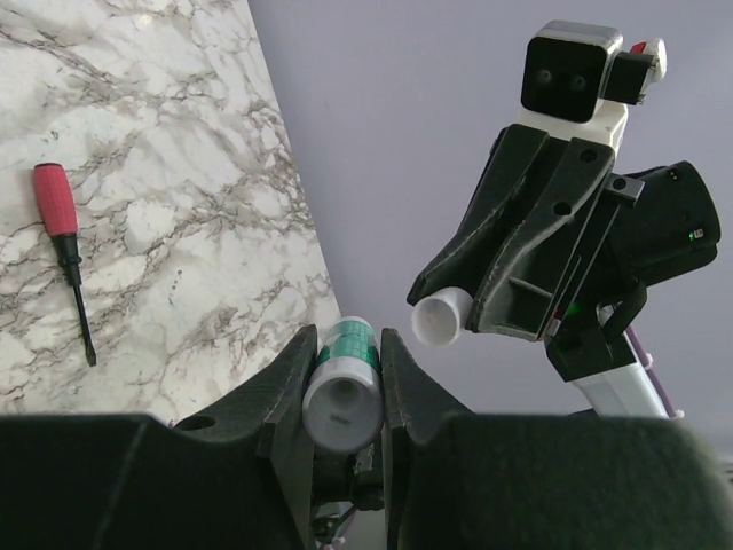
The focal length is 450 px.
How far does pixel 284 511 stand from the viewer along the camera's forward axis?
0.251 ft

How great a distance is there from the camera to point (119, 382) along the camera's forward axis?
385 millimetres

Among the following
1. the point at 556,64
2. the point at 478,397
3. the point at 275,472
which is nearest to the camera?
the point at 275,472

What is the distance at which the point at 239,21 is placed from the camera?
0.722m

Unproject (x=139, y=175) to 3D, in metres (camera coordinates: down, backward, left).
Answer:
(-0.107, -0.454, 0.236)

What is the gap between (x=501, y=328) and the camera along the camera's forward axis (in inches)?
8.28

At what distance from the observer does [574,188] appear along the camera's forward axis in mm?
208

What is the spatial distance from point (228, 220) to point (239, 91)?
229mm

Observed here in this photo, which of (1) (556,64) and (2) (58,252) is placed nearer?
(1) (556,64)

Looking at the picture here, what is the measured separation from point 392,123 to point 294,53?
21.8 centimetres

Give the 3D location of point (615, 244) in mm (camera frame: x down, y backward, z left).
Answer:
(-23, -288, -159)

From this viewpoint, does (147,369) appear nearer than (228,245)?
Yes

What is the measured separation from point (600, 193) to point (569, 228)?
27 mm

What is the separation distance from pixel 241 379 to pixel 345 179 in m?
0.431

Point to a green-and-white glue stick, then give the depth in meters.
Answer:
(345, 384), 0.106 meters

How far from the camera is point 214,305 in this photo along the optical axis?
1.718 feet

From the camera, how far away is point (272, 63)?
81.1 cm

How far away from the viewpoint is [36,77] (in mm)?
371
